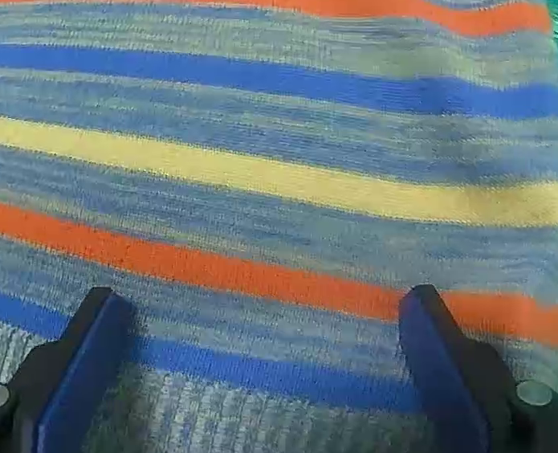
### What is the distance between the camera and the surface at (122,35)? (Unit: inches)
The camera is 5.3 in from the surface at (122,35).

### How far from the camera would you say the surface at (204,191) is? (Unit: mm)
Maybe 121 mm.

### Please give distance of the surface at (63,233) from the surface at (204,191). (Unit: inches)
approx 1.6 in

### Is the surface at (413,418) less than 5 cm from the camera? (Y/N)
N.

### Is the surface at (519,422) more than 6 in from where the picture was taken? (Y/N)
N.

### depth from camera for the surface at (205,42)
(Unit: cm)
Estimated at 13.1 cm.

